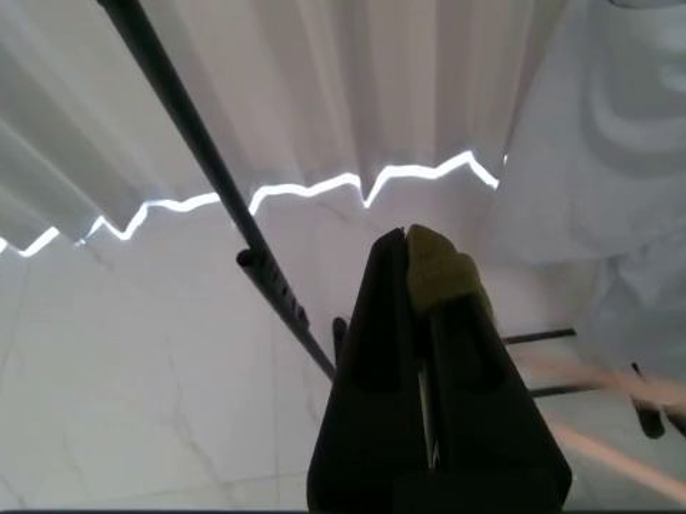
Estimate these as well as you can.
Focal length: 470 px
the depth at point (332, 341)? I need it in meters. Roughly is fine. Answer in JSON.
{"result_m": 1.27}
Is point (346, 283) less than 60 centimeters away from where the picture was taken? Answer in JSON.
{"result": false}
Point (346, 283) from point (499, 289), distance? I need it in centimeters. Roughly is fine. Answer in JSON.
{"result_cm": 43}
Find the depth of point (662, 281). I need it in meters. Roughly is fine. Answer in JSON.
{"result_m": 0.63}
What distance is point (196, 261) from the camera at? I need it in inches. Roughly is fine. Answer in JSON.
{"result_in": 57}
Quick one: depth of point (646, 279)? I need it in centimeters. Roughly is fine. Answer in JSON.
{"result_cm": 65}
